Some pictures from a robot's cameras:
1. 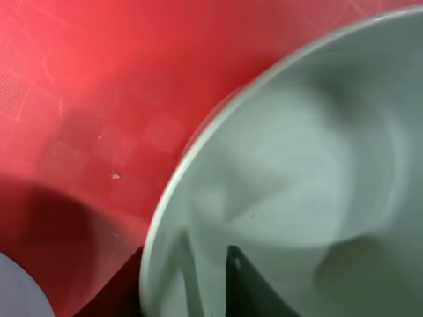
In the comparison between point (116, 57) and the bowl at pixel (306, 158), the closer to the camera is point (116, 57).
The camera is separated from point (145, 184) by 10.2 cm.
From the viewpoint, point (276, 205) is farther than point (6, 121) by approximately 3.0 cm.
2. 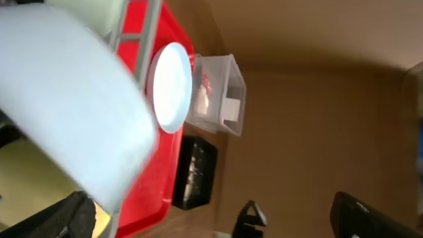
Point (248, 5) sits 69.7 cm from the camera.
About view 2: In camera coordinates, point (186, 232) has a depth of 74.3 cm.
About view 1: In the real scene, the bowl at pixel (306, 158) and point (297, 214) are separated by 2.3 cm, point to point.
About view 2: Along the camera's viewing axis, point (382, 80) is 100.7 cm out.
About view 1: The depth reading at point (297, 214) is 11.9 cm.
